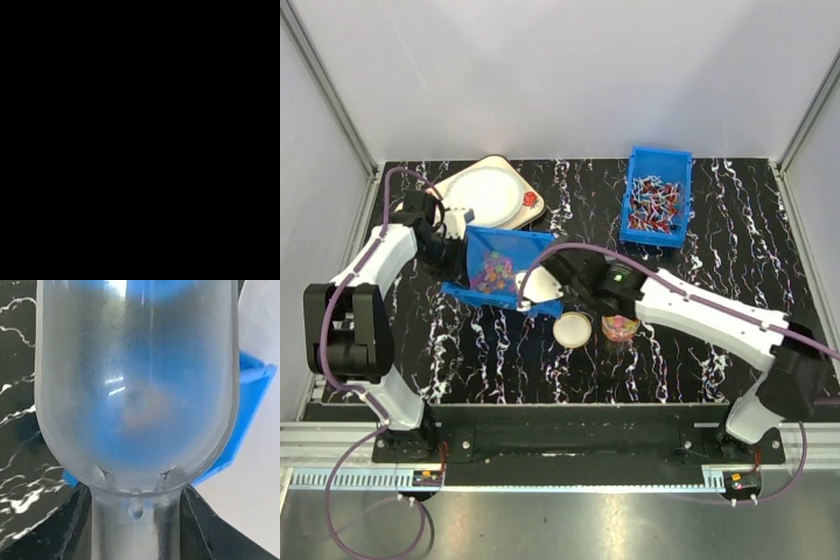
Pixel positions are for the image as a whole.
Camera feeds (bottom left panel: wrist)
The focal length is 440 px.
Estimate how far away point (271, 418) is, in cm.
65.3
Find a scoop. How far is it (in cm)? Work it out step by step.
Pixel: (134, 339)
Edges: (36, 406), (236, 406)
Size in pixels = 236 - 36 = 200 px
Physical size: about 6.0 cm
Depth = focal length * physical size / size in pixels = 440 * 6.0 / 200 = 13.2 cm
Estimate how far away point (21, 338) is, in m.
0.36
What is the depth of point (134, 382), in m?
0.13
